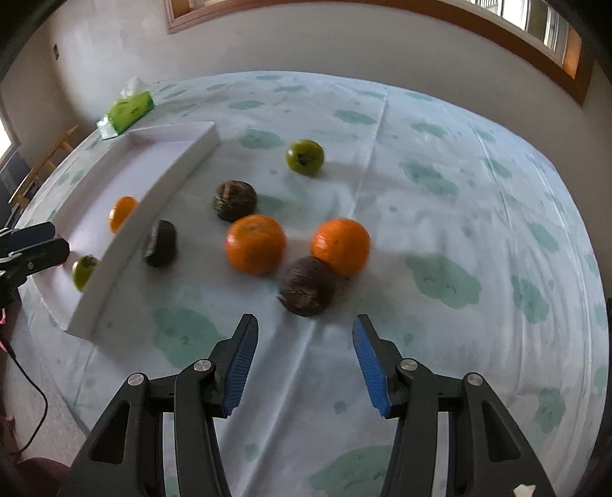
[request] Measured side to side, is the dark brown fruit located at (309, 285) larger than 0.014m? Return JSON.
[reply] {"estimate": true}
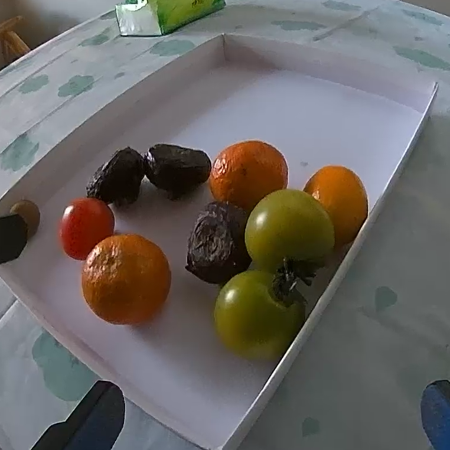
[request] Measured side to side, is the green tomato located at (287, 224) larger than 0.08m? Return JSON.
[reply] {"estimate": false}
